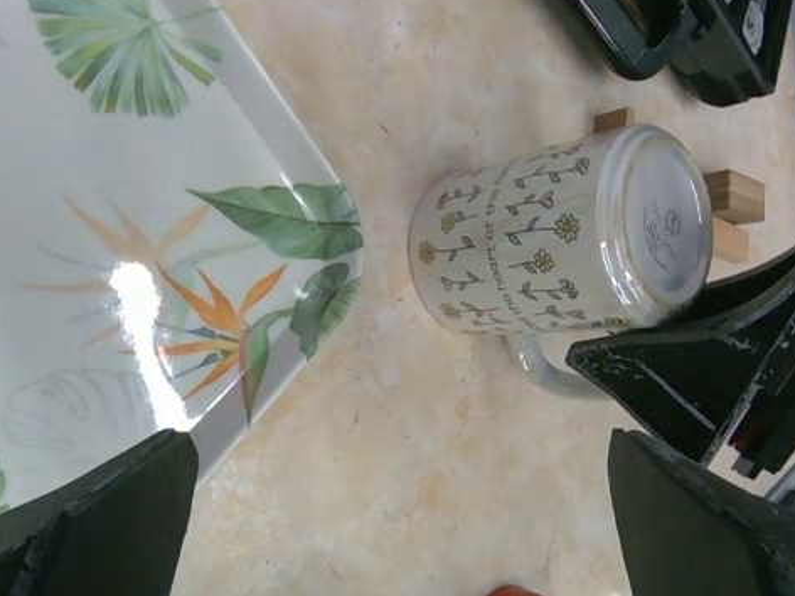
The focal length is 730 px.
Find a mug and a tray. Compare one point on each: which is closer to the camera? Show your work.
Mug: pixel (563, 236), depth ≈ 30.2 cm
Tray: pixel (17, 236), depth ≈ 24.8 cm
Comparison: 24.8 < 30.2
Closer to the camera: tray
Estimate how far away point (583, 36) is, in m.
0.465
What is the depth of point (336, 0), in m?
0.342
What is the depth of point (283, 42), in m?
0.323
